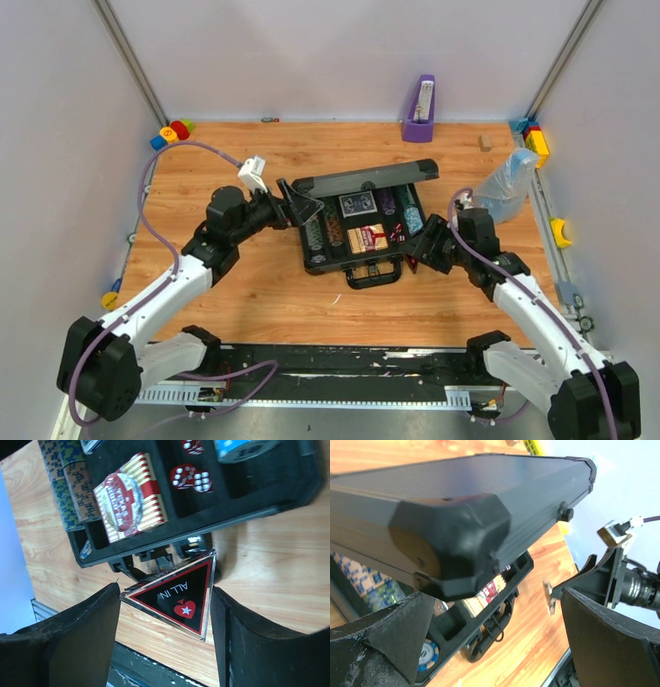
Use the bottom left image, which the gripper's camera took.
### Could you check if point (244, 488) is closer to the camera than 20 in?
Yes.

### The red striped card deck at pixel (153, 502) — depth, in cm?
~19.9 cm.

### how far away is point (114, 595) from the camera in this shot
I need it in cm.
~13.1 cm.

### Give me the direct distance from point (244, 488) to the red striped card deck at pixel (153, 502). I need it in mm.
~79 mm.

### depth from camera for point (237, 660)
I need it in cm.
~8.1 cm.

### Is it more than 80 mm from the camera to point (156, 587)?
Yes.

